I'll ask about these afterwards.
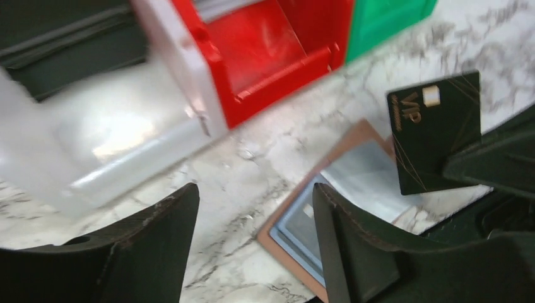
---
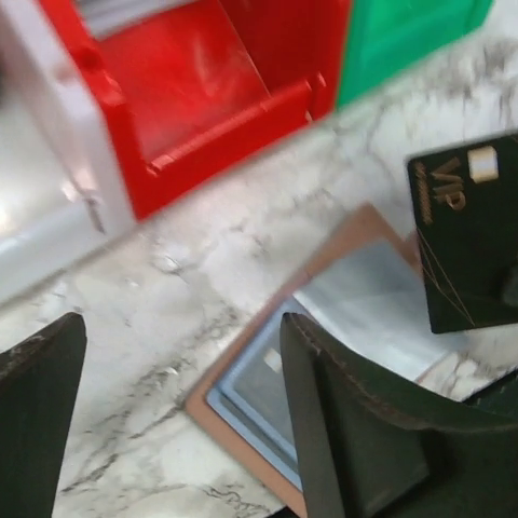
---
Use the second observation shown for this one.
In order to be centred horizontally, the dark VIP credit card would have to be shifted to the left.
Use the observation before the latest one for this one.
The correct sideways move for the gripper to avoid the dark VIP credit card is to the left.
